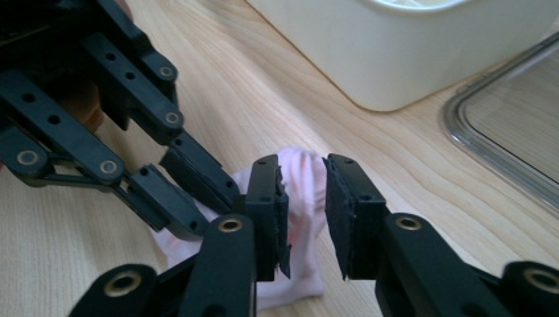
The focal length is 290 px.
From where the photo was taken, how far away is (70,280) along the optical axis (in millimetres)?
141

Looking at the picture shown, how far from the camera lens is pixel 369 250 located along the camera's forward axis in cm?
7.6

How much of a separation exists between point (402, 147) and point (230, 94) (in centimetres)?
13.0

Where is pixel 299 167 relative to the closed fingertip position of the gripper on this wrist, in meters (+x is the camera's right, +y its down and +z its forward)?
(0.000, -0.003, 0.013)

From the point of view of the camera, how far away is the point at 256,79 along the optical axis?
0.754ft

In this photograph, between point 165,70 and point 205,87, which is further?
point 205,87

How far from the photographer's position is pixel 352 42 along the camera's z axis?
17.6 cm

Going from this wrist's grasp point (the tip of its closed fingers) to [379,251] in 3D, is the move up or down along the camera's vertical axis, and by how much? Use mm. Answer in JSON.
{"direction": "down", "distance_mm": 18}

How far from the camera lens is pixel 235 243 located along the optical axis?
6.1cm

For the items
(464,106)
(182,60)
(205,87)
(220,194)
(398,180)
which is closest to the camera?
(220,194)

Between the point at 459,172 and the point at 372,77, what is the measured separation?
0.256 ft

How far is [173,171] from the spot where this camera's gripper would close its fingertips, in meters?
0.057

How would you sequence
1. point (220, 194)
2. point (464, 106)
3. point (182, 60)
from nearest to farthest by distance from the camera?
point (220, 194)
point (464, 106)
point (182, 60)

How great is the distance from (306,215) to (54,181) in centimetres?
9.0

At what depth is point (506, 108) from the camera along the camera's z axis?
0.199 meters

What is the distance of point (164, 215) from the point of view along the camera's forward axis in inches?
4.29

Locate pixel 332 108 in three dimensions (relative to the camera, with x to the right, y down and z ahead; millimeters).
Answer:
(39, -36, 208)

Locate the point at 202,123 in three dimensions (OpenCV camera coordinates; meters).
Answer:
(-0.054, -0.025, 0.203)

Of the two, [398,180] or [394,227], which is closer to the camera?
[394,227]

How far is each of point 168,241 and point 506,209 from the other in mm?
181

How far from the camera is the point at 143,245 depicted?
0.151 meters

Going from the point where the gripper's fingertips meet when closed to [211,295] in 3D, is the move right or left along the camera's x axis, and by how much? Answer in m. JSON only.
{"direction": "left", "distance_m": 0.020}

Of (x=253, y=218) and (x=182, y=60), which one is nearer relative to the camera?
(x=253, y=218)

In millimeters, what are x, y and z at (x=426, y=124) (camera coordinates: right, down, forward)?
(101, -23, 195)

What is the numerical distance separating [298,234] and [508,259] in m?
0.111

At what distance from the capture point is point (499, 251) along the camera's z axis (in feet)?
0.468

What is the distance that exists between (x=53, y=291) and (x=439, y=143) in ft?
0.759
